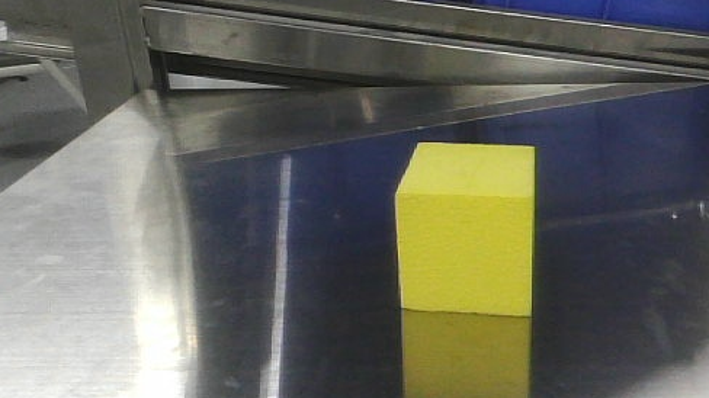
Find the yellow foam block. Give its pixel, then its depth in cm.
(465, 211), 30.7 cm
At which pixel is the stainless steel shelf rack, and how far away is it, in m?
(270, 100), 0.680 m
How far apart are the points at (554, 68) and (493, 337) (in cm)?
39.8
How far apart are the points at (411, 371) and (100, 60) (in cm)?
47.7
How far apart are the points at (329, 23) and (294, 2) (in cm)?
3.8
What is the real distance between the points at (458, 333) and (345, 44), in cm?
39.5
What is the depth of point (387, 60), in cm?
66.8
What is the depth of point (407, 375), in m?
0.343
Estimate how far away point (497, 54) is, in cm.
69.9
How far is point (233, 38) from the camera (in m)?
0.652
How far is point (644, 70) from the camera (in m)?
0.697
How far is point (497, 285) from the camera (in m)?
0.318
